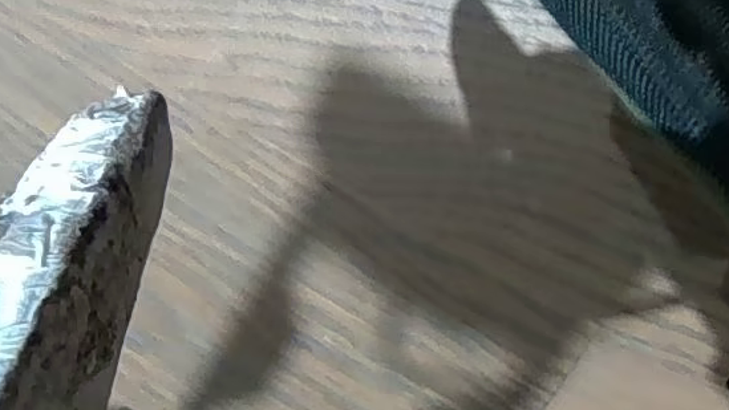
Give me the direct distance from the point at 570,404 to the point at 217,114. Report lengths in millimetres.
Straight line: 180 millimetres.
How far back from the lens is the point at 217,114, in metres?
I'd estimate 0.344 metres.
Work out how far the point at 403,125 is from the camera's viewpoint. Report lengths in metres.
Depth: 0.317 metres.
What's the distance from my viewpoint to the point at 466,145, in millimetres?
Estimated at 310 millimetres.
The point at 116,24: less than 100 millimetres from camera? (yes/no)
No.
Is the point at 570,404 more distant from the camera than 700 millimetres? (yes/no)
No.
